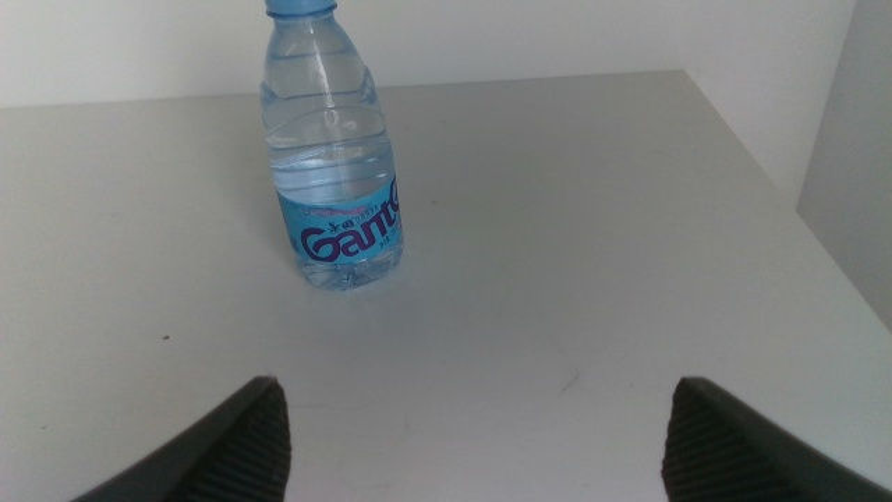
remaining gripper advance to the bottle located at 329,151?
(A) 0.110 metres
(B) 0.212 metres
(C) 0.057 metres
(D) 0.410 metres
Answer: B
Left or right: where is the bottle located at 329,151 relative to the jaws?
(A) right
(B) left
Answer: B
